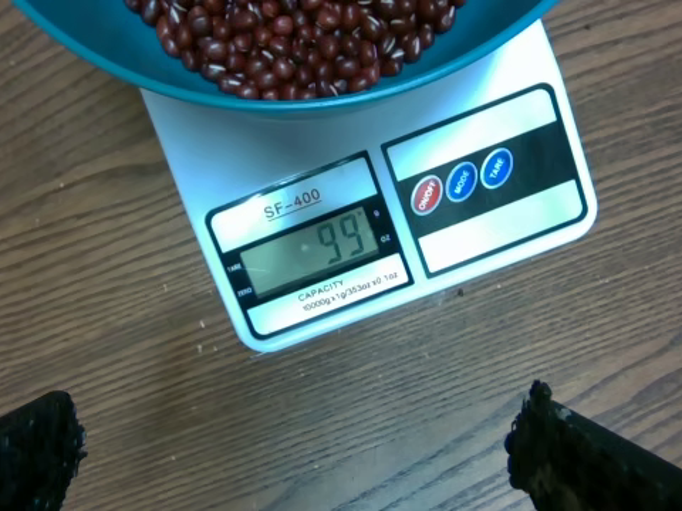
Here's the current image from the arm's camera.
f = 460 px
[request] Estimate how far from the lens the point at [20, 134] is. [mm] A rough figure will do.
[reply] The depth is 194 millimetres.
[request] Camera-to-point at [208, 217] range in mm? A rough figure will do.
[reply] I'd estimate 177 millimetres.
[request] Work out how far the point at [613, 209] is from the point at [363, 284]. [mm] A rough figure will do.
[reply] They're about 113 millimetres apart.
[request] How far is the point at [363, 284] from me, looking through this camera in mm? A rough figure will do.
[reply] 185 millimetres, roughly.
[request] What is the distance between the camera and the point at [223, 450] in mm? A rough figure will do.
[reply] Looks like 200 millimetres.
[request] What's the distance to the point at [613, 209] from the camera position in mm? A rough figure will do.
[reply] Maybe 205 millimetres.
